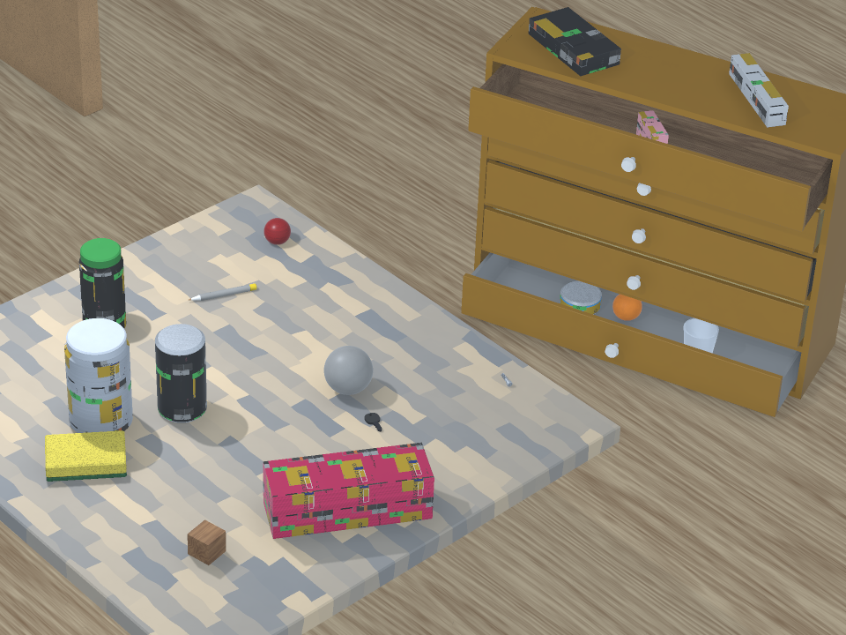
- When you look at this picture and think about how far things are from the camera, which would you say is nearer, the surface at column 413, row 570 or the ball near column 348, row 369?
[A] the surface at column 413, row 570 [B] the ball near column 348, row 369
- [B]
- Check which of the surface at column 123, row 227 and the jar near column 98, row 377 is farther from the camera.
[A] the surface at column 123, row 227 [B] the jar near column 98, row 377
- [A]
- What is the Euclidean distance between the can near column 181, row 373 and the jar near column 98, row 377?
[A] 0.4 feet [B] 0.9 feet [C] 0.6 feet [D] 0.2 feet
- [A]
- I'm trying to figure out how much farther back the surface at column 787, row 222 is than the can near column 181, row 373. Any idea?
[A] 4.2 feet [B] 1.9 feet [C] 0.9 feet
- [A]
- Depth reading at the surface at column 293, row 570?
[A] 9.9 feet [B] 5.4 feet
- [A]
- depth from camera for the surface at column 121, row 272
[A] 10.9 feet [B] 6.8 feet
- [A]
